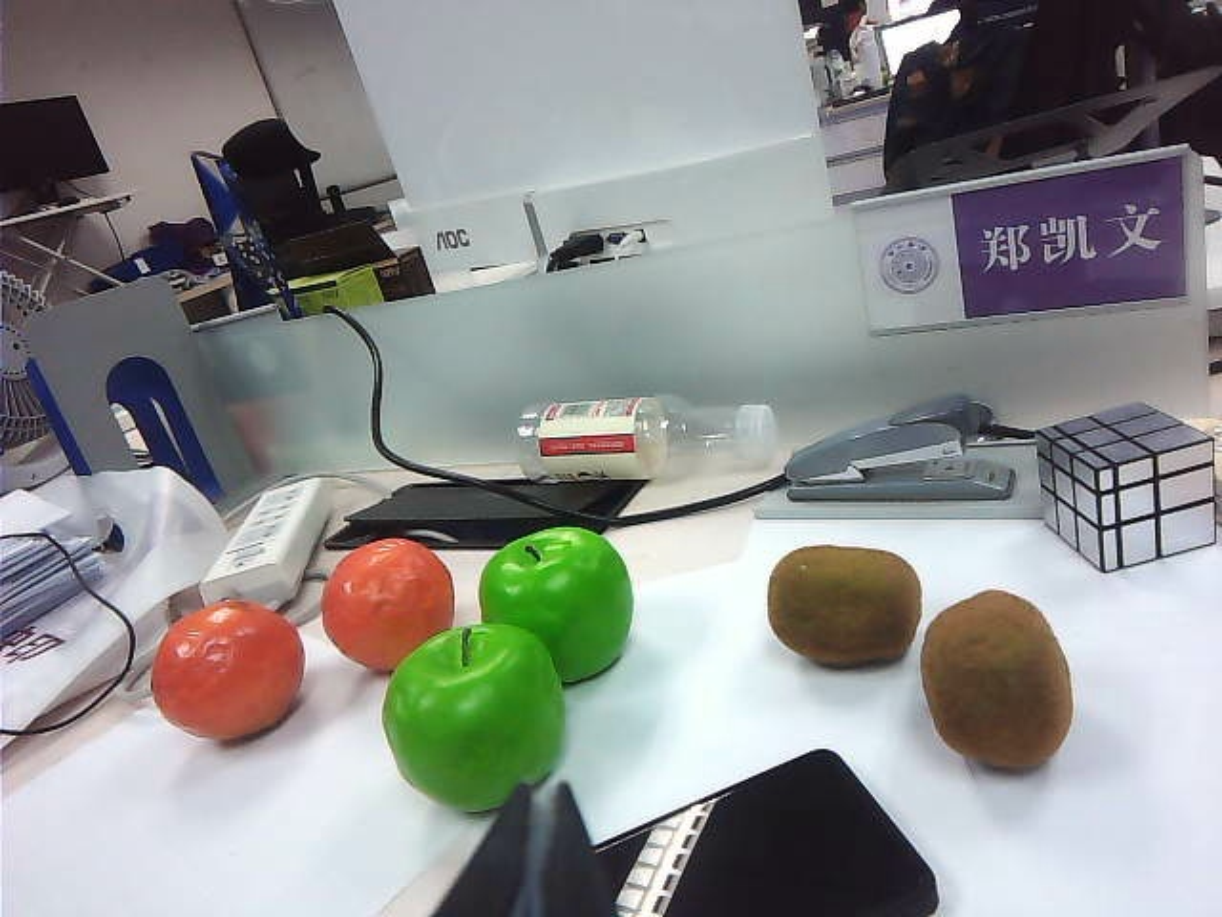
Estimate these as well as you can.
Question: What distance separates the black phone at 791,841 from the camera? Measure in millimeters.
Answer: 317

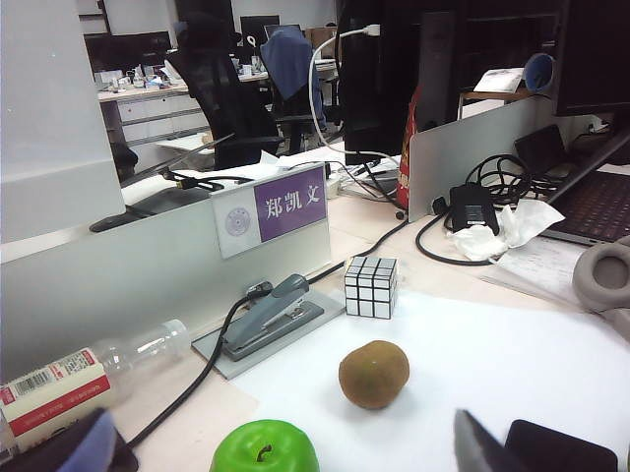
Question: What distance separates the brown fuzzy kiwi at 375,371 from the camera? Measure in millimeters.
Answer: 408

